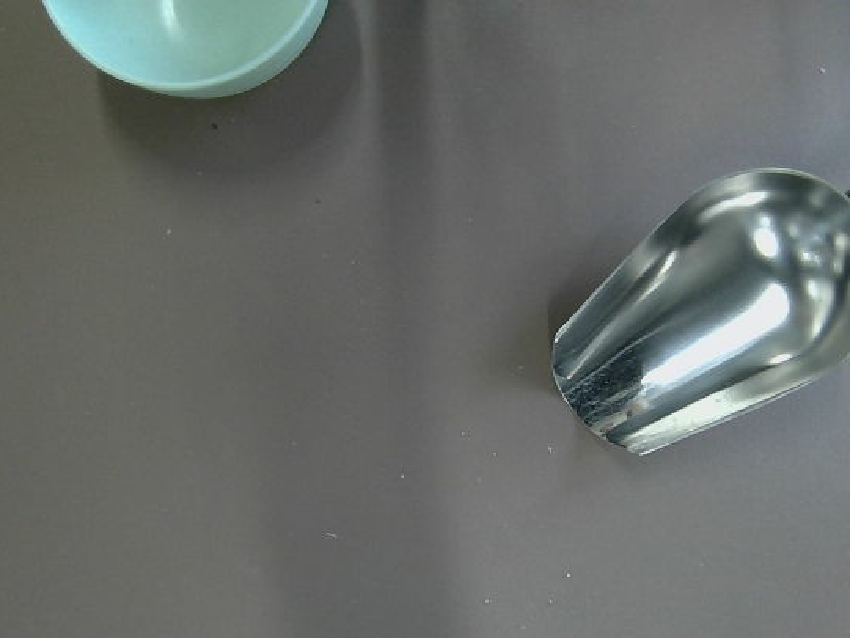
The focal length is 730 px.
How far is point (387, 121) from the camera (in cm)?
36.4
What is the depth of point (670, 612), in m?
0.358
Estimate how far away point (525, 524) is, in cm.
36.2
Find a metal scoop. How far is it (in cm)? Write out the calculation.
Pixel: (720, 305)
Opposite edges: (724, 178), (822, 374)
Apparent size = √((822 − 724)² + (374 − 178)²) = 219 px
Actual size ≈ 9.8 cm
Distance = focal length × actual size ÷ apparent size = 730 × 9.8 ÷ 219 = 32.7 cm
